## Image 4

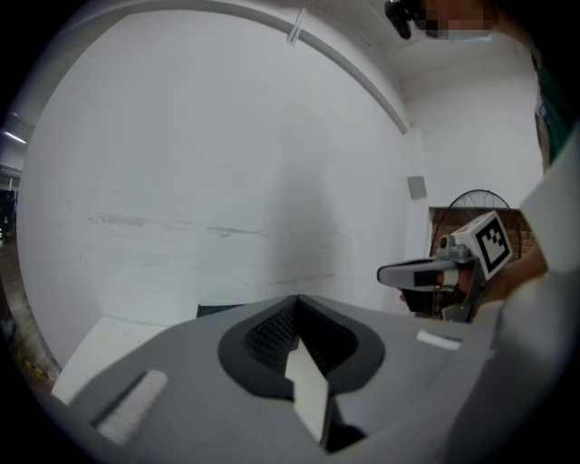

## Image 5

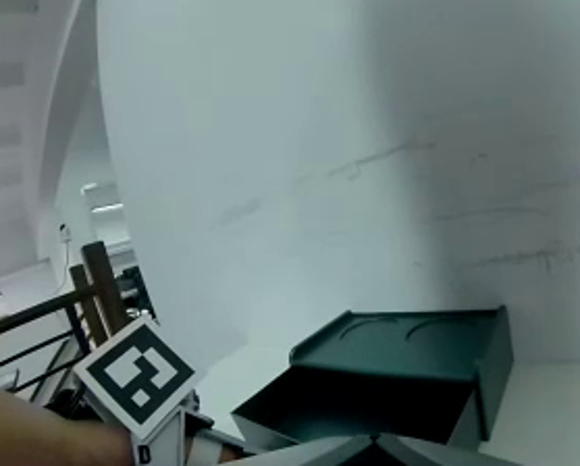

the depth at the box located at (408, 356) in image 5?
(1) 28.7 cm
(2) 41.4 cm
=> (1)
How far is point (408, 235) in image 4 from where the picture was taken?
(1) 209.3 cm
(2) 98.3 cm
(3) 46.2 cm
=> (2)
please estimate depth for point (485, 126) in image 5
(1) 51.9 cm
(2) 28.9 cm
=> (2)
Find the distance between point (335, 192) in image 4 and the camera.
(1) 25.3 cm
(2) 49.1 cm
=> (2)
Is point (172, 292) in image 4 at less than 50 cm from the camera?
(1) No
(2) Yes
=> (2)
